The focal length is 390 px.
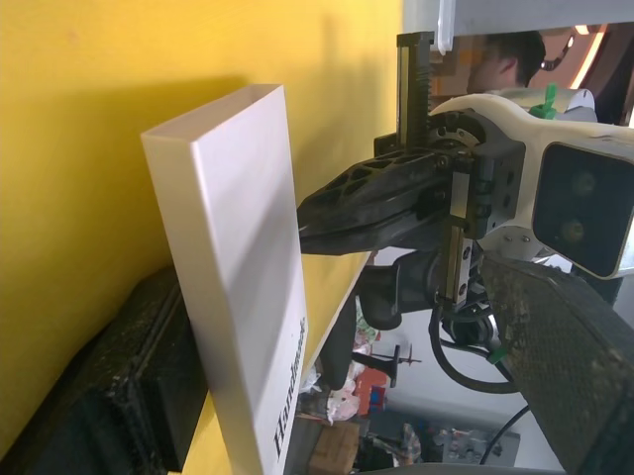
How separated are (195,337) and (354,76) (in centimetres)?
18.0

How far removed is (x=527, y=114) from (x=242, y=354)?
6.05 inches

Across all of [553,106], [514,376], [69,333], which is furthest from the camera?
[553,106]

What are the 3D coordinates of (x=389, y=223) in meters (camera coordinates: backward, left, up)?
(-0.135, -0.027, 0.004)

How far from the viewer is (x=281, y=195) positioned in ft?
0.300

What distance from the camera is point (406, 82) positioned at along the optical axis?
161 millimetres

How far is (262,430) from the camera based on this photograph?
3.23 inches

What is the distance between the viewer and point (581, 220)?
0.428 ft

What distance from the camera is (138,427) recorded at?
0.192 feet

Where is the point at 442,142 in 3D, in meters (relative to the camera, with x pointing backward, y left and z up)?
(-0.167, -0.056, 0.039)

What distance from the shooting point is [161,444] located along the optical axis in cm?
6.3

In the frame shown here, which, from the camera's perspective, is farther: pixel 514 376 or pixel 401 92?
pixel 401 92

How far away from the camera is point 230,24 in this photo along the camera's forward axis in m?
0.093

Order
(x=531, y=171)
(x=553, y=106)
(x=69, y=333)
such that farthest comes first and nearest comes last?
(x=553, y=106) → (x=531, y=171) → (x=69, y=333)

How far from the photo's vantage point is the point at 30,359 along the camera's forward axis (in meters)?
0.058

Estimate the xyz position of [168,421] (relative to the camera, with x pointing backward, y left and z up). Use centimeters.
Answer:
(-6.1, 2.3, -3.0)

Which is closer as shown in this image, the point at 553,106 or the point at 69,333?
the point at 69,333

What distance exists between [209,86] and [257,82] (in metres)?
0.022

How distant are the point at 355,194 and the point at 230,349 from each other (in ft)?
0.231

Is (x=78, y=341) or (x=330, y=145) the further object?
(x=330, y=145)

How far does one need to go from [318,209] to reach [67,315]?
79 mm

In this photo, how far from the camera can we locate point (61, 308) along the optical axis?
61mm
